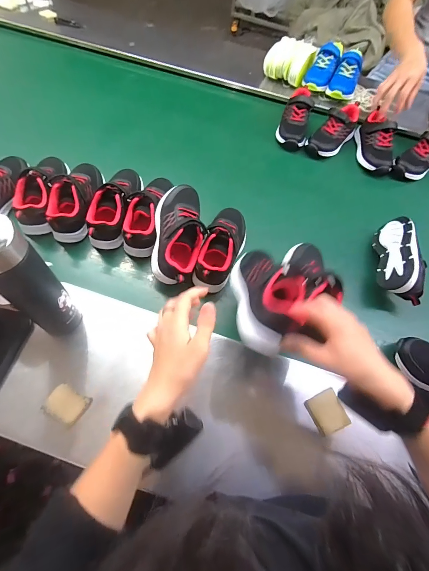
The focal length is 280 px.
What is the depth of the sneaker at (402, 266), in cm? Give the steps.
Edge pixels: (402, 216), (414, 305)
Physical span across the view ~ 18.2 cm
Apparent span = sqrt((414 - 402)**2 + (305 - 216)**2) = 90 px
Distance = focal length * physical span / apparent span = 280 * 18.2 / 90 = 56.6 cm
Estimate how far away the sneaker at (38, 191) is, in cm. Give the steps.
Edge pixels: (50, 156), (26, 235)
Physical span across the view ~ 16.9 cm
Apparent span = sqrt((50 - 26)**2 + (235 - 156)**2) = 83 px
Distance = focal length * physical span / apparent span = 280 * 16.9 / 83 = 57.0 cm
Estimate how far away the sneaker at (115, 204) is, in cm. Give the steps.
Edge pixels: (127, 168), (96, 249)
Physical span across the view ~ 17.8 cm
Apparent span = sqrt((127 - 96)**2 + (249 - 168)**2) = 87 px
Distance = focal length * physical span / apparent span = 280 * 17.8 / 87 = 57.3 cm
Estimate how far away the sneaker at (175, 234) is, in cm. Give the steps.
Edge pixels: (184, 184), (174, 284)
Physical span across the view ~ 19.1 cm
Apparent span = sqrt((184 - 174)**2 + (284 - 184)**2) = 100 px
Distance = focal length * physical span / apparent span = 280 * 19.1 / 100 = 53.5 cm
